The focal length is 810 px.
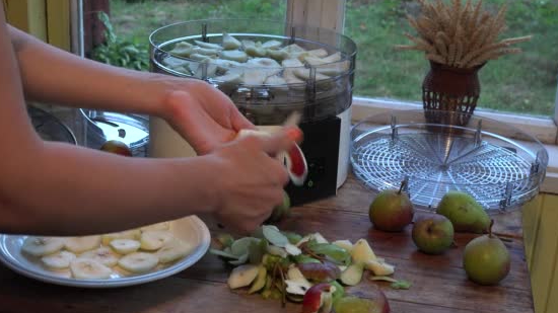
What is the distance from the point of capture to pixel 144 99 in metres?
1.09

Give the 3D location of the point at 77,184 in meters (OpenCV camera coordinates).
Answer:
(-0.20, 0.03, 0.79)

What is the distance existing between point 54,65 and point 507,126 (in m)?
0.98

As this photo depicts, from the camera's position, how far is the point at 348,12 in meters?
1.85

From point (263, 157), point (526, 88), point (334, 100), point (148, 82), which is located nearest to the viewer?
point (263, 157)

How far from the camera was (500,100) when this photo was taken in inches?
73.9

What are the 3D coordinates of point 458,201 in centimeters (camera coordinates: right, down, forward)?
(31, 8, 139)

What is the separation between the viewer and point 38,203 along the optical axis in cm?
78

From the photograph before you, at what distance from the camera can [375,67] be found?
1.90m

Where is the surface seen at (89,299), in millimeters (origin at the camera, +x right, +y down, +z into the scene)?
(-265, 201, 1135)

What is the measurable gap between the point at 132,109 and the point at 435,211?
621mm

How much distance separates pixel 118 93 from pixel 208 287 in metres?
0.32

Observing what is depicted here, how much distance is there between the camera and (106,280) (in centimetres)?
113

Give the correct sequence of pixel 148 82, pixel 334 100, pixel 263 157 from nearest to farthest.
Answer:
pixel 263 157, pixel 148 82, pixel 334 100

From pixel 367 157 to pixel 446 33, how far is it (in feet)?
0.95

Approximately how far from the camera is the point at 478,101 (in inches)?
74.1

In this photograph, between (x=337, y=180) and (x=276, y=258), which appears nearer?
(x=276, y=258)

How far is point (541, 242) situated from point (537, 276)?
8 centimetres

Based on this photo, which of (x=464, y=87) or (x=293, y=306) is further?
(x=464, y=87)

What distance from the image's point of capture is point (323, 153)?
1.46 m

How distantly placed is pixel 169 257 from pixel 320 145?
14.7 inches

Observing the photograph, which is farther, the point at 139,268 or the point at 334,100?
the point at 334,100

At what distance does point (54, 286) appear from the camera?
116 centimetres
